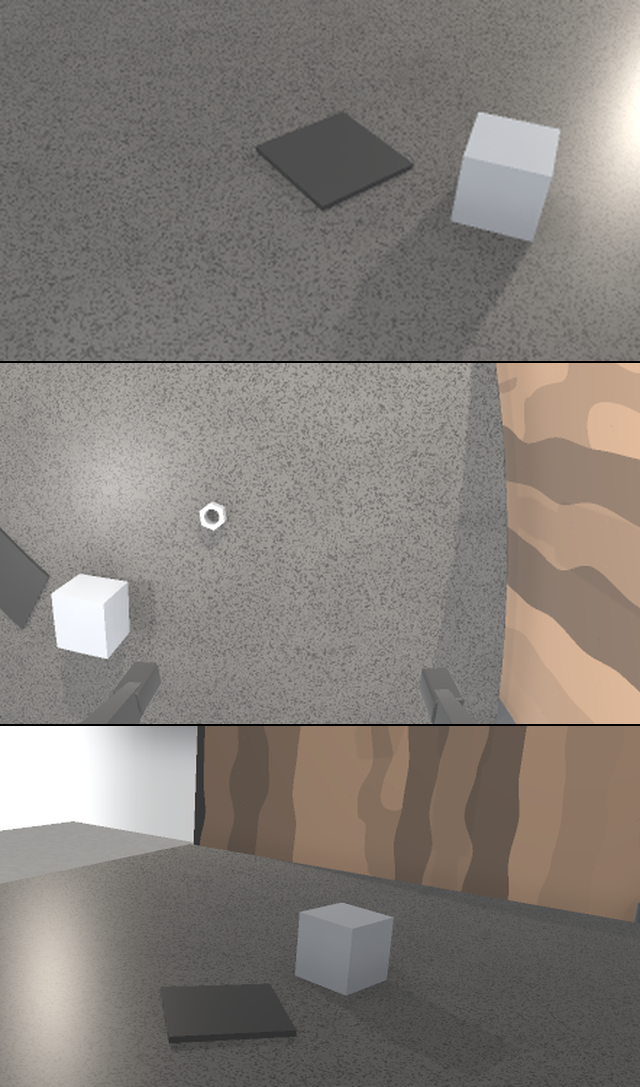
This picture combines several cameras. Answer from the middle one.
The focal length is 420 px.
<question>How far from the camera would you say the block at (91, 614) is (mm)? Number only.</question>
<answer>300</answer>
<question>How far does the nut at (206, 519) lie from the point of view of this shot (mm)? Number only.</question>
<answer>330</answer>
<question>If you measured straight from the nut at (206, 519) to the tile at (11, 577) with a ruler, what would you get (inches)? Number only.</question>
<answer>8.9</answer>
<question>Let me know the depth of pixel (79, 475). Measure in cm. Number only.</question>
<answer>32.2</answer>
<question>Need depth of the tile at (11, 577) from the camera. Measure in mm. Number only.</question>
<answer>340</answer>
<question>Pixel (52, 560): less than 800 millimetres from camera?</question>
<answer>yes</answer>
